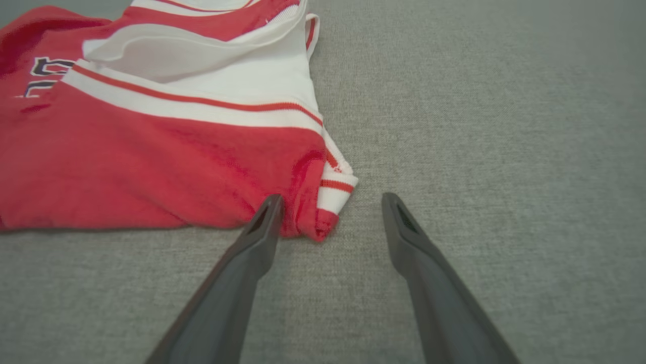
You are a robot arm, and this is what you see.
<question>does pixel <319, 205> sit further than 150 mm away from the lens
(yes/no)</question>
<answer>no</answer>
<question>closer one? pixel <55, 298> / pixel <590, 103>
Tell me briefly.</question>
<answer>Pretty sure it's pixel <55, 298>.</answer>
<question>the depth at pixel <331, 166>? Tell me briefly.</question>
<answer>117 mm from the camera.</answer>
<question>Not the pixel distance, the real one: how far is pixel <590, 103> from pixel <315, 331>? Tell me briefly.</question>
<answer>Roughly 194 mm in a straight line.</answer>
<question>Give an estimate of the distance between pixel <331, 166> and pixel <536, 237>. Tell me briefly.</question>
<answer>Around 90 mm.</answer>
